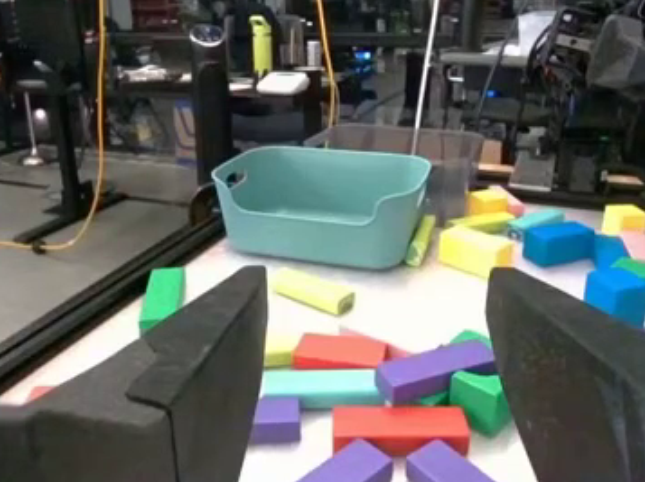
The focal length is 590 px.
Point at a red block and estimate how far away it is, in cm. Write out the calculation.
Pixel: (400, 428)
Edge pixels: (333, 431), (468, 431)
Apparent size = 468 - 333 = 135 px
Real size ≈ 7.5 cm
Distance from the camera = focal length * real size / apparent size = 590 * 7.5 / 135 = 32.8 cm
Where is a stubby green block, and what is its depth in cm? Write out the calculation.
Pixel: (476, 390)
Edge pixels: (480, 376), (480, 432)
Apparent size = 432 - 376 = 56 px
Real size ≈ 3.2 cm
Distance from the camera = focal length * real size / apparent size = 590 * 3.2 / 56 = 33.7 cm
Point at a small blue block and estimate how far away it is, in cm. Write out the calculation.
Pixel: (560, 242)
Edge pixels: (525, 248), (593, 238)
Apparent size = sqrt((593 - 525)^2 + (248 - 238)^2) = 69 px
Real size ≈ 6.8 cm
Distance from the camera = focal length * real size / apparent size = 590 * 6.8 / 69 = 58.1 cm
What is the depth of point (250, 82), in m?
2.42
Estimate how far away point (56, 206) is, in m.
3.41
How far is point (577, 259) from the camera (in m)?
0.56
